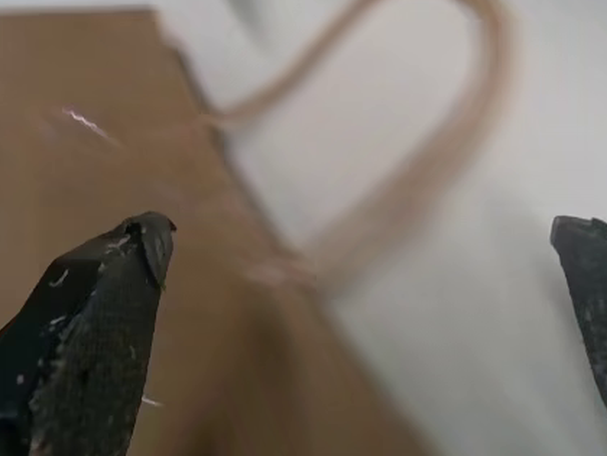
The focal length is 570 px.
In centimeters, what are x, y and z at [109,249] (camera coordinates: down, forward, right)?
(0.3, 8.2, -2.7)

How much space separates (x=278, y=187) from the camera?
17.4cm

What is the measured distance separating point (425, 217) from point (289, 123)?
5.8 centimetres

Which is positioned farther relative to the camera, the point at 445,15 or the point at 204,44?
the point at 204,44

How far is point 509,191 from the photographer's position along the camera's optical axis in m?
0.137

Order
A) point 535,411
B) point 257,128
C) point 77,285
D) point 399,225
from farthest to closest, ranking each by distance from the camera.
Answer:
point 257,128, point 399,225, point 535,411, point 77,285

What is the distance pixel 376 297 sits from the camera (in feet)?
0.469

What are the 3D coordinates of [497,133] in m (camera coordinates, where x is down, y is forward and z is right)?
(-0.024, 0.143, 0.049)

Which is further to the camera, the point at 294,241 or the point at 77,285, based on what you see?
the point at 294,241

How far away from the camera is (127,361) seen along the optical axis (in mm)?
83

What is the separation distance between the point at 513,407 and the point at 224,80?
5.64 inches

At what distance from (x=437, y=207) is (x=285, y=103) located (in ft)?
0.217

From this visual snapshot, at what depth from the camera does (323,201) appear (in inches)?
6.42

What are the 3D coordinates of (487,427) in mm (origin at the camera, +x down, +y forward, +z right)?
(41, 120, 38)

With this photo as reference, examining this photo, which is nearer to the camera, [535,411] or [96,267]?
[96,267]

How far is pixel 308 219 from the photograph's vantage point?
16.3cm

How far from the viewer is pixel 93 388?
7.1 cm

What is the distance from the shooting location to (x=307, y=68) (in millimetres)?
185

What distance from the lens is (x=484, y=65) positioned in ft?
0.495

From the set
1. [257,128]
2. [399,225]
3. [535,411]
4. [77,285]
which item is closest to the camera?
[77,285]

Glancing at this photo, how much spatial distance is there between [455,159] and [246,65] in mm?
90

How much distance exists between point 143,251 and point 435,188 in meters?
0.083
